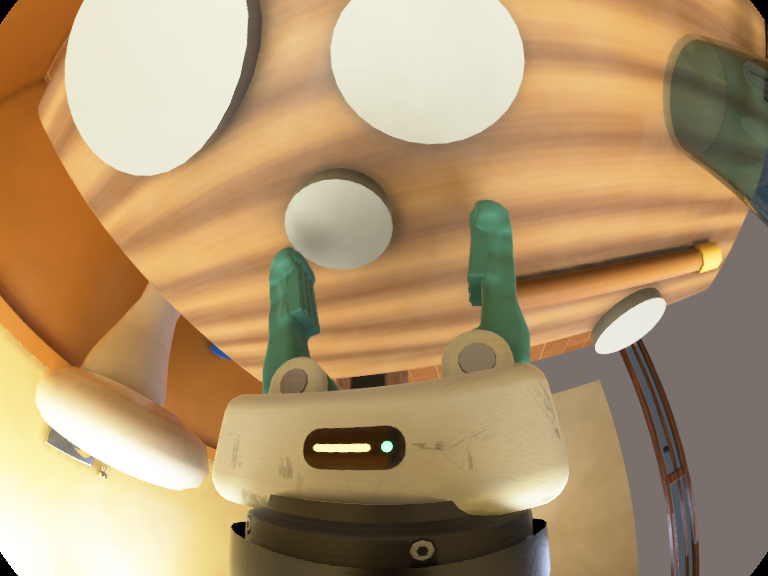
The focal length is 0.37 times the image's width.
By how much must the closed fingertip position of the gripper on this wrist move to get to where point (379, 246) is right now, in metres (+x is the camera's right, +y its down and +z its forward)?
(-0.003, -0.002, 0.027)

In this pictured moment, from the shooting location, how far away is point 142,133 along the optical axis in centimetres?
8.8

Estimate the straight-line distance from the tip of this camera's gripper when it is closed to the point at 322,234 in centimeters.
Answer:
3.9

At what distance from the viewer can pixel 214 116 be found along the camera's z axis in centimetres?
9.1

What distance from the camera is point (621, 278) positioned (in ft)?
0.516

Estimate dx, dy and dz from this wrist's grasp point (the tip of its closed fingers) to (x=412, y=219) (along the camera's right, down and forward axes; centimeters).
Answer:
(1.5, -1.8, 3.1)

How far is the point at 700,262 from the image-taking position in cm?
13.6

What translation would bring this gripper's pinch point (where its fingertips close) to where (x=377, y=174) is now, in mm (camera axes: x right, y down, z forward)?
(-4, -36, 11)

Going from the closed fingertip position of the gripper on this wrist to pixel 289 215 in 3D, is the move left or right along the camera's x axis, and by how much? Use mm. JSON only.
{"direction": "left", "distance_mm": 48}

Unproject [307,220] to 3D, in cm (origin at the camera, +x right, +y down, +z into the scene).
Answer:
(-3.9, -3.4, 13.5)

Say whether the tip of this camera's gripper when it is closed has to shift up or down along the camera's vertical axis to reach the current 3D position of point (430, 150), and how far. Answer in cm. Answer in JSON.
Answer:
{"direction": "up", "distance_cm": 4.6}

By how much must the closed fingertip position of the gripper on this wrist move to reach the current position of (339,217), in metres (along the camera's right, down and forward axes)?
(-0.023, -0.015, 0.013)

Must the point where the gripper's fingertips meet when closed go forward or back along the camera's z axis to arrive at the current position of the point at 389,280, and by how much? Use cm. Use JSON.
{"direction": "forward", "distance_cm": 6.5}

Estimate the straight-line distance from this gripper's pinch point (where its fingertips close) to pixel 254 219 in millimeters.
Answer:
84

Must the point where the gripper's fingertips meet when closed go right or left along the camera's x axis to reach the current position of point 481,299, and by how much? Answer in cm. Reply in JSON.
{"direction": "right", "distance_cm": 3.2}

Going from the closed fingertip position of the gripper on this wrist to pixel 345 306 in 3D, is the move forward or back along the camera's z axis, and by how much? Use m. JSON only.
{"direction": "forward", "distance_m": 0.085}

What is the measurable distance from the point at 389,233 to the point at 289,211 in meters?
0.052

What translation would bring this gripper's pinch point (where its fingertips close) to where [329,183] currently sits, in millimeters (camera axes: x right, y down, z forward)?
(-26, -28, 0)

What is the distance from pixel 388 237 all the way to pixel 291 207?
5.2 centimetres

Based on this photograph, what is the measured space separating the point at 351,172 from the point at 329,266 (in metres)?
0.056
